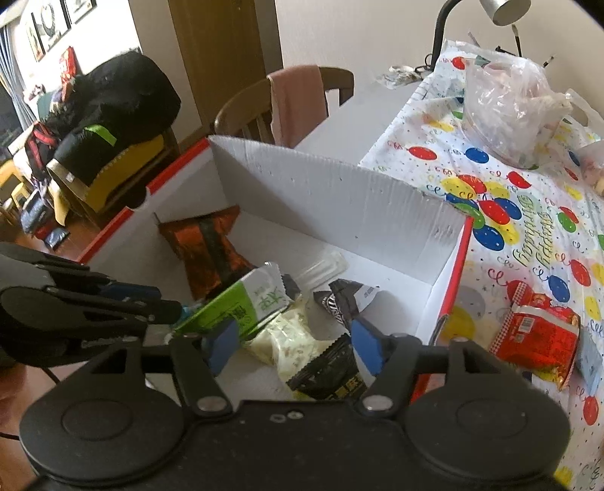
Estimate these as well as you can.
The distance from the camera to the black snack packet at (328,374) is 174 millimetres.
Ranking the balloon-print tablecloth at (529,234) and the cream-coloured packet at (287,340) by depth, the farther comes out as the balloon-print tablecloth.
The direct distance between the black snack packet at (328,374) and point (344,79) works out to 716 millimetres.
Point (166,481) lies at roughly 33 millimetres from the camera.
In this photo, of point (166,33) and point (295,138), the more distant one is point (166,33).
